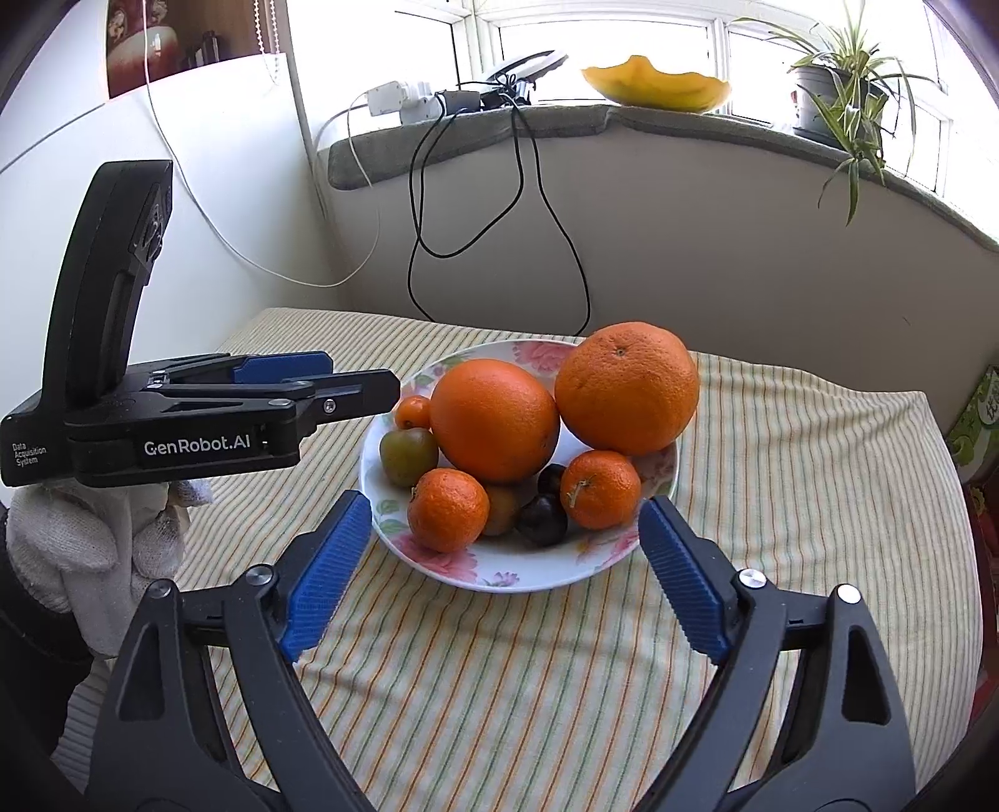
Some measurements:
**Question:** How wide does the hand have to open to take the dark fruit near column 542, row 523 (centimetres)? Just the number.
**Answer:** 2.3

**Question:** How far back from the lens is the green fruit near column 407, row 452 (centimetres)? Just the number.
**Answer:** 19.2

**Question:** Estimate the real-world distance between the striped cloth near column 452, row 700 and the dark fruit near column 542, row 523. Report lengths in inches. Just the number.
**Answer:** 3.7

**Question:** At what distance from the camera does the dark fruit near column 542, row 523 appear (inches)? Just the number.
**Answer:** 6.6

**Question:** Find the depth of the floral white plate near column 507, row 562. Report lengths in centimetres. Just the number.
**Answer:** 16.2

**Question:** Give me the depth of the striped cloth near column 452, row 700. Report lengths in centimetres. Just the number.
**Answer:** 12.9

